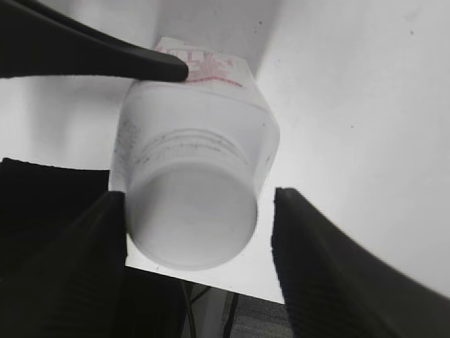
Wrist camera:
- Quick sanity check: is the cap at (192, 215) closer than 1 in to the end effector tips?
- yes
